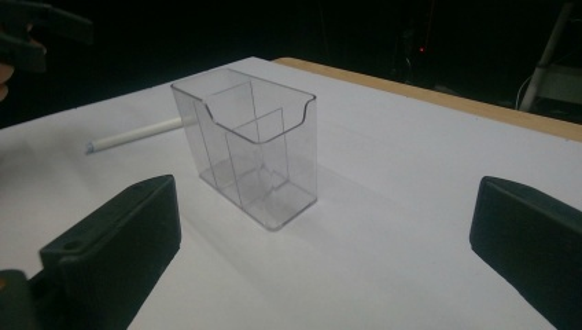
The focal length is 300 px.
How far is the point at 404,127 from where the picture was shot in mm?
390

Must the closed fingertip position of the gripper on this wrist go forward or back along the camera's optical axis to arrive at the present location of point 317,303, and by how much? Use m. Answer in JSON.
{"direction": "forward", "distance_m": 0.085}

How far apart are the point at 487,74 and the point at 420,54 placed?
462mm

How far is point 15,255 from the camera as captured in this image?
244mm

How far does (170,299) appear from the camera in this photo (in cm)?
20.4

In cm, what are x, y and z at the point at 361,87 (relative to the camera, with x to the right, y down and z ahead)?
(12.3, -13.4, 51.7)

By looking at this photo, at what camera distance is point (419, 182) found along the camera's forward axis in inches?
11.72

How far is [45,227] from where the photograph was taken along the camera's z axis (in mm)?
269

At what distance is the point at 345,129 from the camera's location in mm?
395

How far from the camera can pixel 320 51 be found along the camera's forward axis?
4.876ft

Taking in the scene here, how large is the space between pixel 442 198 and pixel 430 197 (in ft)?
0.036

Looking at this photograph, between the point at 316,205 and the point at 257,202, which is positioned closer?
the point at 257,202

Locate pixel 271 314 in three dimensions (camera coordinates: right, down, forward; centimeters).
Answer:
(-1.3, 9.6, 19.2)

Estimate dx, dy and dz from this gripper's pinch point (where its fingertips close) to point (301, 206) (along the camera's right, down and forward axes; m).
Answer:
(0.001, 0.031, 0.154)

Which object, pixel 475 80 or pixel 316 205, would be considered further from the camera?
pixel 475 80

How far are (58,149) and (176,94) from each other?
0.245m

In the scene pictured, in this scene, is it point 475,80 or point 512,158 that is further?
point 475,80

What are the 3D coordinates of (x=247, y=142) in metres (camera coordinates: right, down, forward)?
(-0.030, -0.016, 0.208)

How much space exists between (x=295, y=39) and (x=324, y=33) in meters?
0.288

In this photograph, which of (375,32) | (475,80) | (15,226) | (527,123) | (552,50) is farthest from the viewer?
(475,80)

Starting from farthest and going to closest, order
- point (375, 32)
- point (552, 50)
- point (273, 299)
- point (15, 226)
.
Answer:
point (375, 32) → point (552, 50) → point (15, 226) → point (273, 299)

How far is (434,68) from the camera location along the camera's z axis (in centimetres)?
209.3

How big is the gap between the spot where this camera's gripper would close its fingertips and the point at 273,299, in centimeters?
12.4

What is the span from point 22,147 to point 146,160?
191 mm

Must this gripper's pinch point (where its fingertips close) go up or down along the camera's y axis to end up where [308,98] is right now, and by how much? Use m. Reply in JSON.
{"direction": "up", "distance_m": 0.058}

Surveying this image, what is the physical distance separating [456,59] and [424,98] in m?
1.770

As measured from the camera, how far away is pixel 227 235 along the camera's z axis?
25.1 cm
